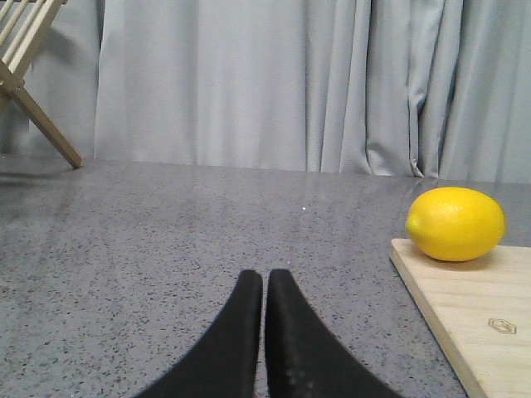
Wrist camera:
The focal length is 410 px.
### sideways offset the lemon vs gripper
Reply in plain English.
From here, 0.158 metres to the right.

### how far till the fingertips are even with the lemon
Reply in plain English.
0.201 metres along the approach axis.

